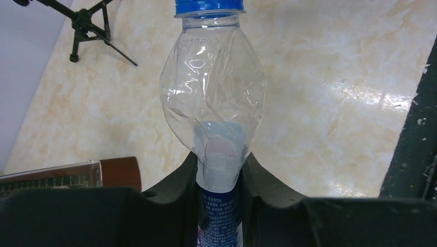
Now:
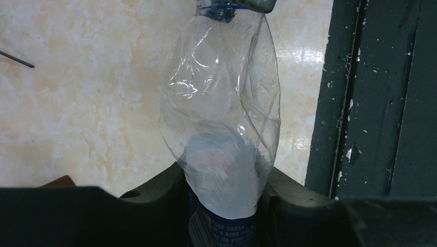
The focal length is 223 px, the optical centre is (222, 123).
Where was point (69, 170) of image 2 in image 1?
[137, 153]
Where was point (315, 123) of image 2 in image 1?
[391, 163]
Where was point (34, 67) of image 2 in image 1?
[137, 65]
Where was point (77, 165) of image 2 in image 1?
[144, 150]
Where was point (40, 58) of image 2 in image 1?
[143, 59]
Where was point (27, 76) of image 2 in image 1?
[131, 72]
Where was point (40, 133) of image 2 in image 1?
[126, 117]
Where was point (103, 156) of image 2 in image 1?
[166, 147]
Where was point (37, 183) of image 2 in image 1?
[112, 157]
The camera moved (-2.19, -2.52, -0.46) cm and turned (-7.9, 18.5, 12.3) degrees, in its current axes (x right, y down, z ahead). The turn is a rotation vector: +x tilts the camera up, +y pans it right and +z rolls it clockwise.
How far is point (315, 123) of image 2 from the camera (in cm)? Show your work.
In image 1: (391, 163)
Lens distortion: small
Without the rotation = (391, 163) rotated by (7.9, -18.5, -12.3) degrees = (298, 104)
Disparity in y = 104 − 123 = -19 px
Pixels from centre = 104 − 123 = -19 px
Depth = (focal length × move down − pixels from centre × move ahead) / disparity = (223 × (-2.52) − (-19) × (-0.46)) / (-19) = (-561.96 − 8.74) / (-19) = -570.7 / (-19) = 30.0 cm
